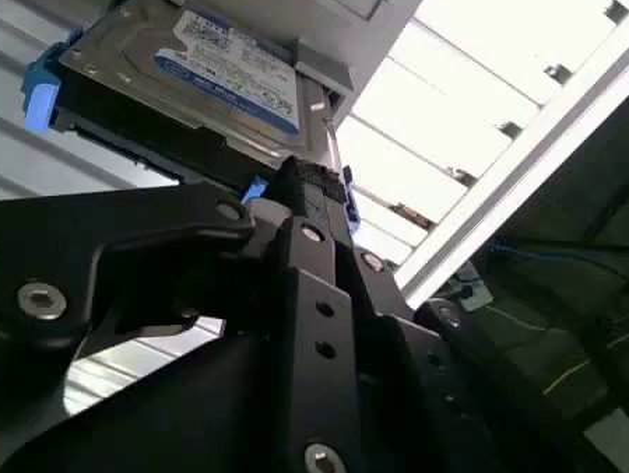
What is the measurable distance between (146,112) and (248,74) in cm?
7.4

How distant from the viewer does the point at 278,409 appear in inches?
2.82

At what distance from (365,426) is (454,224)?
0.31 metres

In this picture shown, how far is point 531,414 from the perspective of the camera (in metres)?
0.10

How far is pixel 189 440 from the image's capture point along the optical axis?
67 mm

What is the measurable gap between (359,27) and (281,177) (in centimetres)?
16.9

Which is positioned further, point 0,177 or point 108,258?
point 0,177

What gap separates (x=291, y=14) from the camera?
11.40 inches

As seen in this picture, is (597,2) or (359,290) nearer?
(359,290)

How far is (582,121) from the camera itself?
34.2 cm

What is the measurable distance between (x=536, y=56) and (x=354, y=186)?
12.9cm

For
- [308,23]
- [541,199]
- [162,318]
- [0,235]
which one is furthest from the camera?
[541,199]

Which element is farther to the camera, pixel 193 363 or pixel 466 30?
pixel 466 30

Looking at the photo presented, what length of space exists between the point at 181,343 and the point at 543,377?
1.47 metres

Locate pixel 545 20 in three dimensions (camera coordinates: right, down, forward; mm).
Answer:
(126, -118, 310)

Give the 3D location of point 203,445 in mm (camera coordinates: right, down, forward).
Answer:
(-14, 26, 67)

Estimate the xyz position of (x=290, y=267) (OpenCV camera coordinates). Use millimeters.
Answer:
(-5, 6, 102)

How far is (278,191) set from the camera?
157 mm

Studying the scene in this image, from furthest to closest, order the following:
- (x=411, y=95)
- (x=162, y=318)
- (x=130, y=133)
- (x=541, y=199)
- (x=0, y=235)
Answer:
(x=541, y=199)
(x=411, y=95)
(x=130, y=133)
(x=162, y=318)
(x=0, y=235)

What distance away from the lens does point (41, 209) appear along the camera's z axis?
0.08m

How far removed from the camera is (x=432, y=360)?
0.10 m

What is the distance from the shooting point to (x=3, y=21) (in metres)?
0.29

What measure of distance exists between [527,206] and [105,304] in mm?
1340
